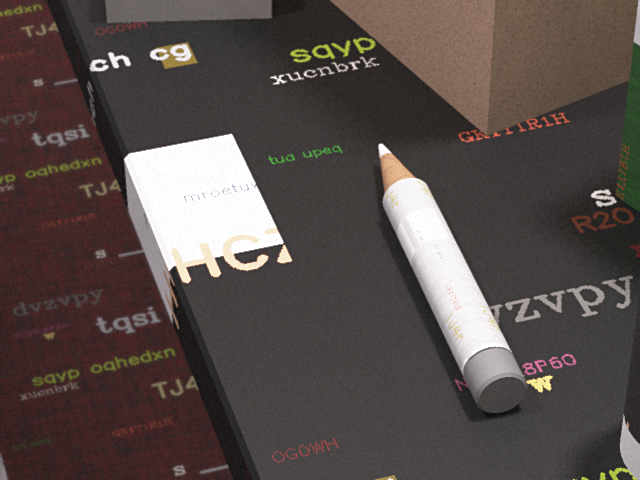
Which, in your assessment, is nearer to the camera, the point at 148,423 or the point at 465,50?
the point at 465,50

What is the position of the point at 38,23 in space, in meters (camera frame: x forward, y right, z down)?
(2.064, -0.292, -0.225)

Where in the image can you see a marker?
(451, 290)

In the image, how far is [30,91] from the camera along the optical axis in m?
1.971

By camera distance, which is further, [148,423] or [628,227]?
[148,423]

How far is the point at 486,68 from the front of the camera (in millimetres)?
757

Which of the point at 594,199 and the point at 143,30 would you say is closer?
the point at 594,199

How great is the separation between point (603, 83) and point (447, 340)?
6.76 inches

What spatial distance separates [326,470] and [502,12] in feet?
0.657

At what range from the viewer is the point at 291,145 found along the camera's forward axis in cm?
77.0

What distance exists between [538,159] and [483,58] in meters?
0.044

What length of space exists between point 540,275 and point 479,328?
5.7cm

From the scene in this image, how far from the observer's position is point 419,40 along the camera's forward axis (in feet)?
2.606

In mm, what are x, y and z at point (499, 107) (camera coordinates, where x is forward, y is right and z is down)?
(769, 69, -51)

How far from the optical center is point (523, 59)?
76.1cm

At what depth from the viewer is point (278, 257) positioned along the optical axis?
718 mm

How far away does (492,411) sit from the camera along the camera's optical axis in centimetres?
65.4

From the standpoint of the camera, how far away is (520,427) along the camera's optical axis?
65.1cm
